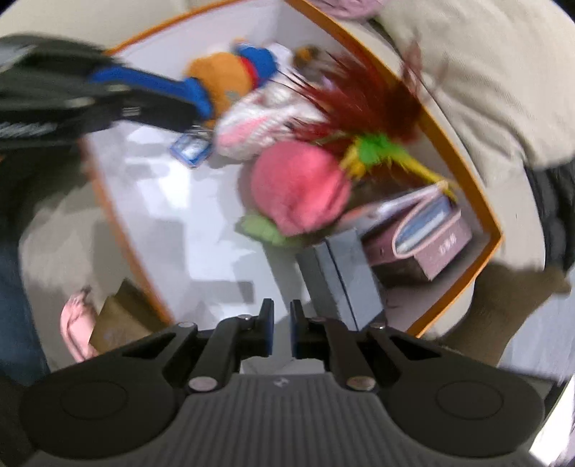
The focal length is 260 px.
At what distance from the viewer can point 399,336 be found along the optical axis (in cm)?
8.1

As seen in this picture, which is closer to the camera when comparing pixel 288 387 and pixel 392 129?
pixel 288 387

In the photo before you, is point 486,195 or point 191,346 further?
point 486,195

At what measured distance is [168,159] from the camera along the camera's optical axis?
0.251 metres

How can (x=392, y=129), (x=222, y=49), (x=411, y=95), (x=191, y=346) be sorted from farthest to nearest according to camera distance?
1. (x=222, y=49)
2. (x=392, y=129)
3. (x=411, y=95)
4. (x=191, y=346)

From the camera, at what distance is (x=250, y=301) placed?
0.247 meters

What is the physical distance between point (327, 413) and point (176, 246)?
22.8 centimetres

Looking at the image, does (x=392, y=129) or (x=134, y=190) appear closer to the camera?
(x=392, y=129)

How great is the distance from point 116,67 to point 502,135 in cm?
40.6

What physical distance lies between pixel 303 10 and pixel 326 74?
73 mm

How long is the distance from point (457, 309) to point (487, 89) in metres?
0.285

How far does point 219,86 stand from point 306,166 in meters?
0.121

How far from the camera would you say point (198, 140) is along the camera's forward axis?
0.255 m

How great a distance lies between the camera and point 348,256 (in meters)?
0.177

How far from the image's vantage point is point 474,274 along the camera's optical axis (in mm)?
145

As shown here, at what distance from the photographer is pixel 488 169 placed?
0.266 meters

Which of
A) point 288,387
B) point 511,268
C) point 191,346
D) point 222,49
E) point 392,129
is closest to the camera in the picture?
point 288,387

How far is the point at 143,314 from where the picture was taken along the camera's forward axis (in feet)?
0.689

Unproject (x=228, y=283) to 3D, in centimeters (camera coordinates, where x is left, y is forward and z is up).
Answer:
(5.0, 24.5, -3.8)

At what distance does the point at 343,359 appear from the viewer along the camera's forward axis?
68 millimetres

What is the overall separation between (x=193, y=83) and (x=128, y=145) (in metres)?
0.102

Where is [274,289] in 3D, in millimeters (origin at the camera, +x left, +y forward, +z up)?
(8, 251, -44)

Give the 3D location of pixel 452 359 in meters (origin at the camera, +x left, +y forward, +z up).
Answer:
(-0.048, 0.059, -0.033)
